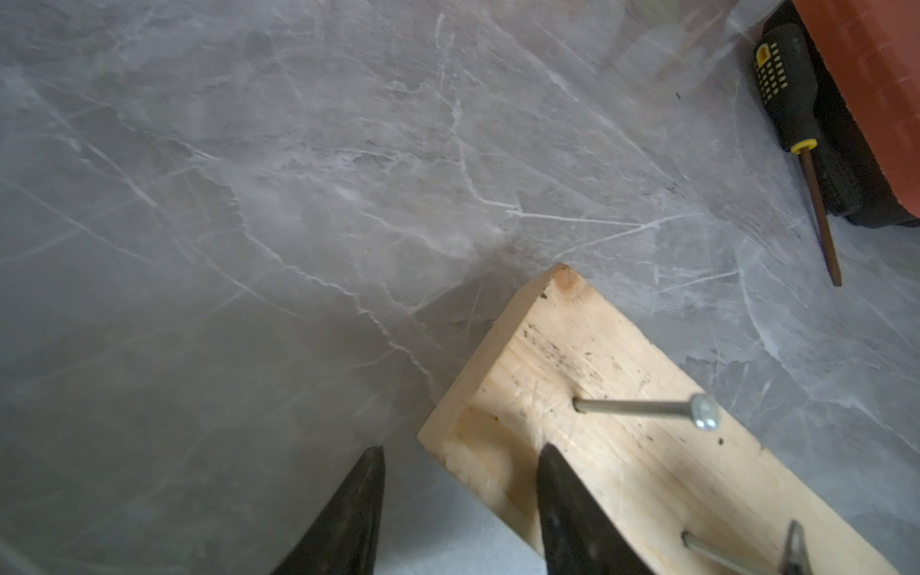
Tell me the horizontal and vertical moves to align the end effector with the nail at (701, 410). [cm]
right by 5.0, then up by 3.7
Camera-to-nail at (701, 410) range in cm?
6.6
